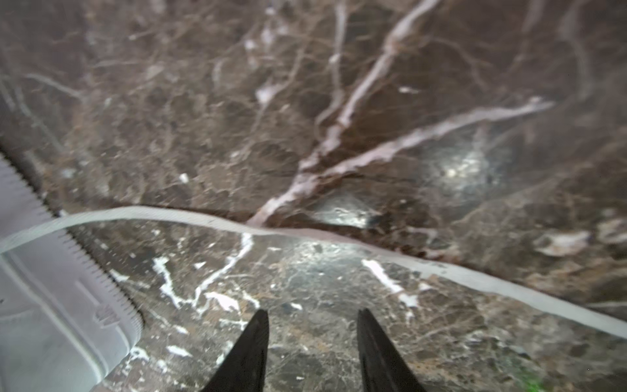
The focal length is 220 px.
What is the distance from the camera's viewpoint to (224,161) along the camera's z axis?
11.2cm

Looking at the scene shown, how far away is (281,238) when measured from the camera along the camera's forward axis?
12.4 centimetres

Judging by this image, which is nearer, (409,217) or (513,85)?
(513,85)

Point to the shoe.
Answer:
[41,305]

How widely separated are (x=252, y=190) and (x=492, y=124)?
10.5 cm

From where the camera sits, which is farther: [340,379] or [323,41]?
[340,379]

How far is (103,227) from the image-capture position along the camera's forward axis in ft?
0.521

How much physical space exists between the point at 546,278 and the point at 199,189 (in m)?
0.175

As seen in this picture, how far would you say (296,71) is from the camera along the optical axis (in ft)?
0.285

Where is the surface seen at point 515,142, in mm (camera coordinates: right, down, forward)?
(74, -19, 80)

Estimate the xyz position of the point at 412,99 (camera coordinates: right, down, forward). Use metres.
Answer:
(0.037, -0.034, 0.082)

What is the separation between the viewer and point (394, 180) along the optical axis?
0.096 meters

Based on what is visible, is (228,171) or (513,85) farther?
(228,171)

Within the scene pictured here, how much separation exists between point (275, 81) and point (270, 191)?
48mm

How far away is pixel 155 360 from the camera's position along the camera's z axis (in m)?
0.235

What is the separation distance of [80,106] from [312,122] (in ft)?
0.425

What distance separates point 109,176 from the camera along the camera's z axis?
13.6 centimetres

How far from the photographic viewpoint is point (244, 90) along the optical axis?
9.5cm
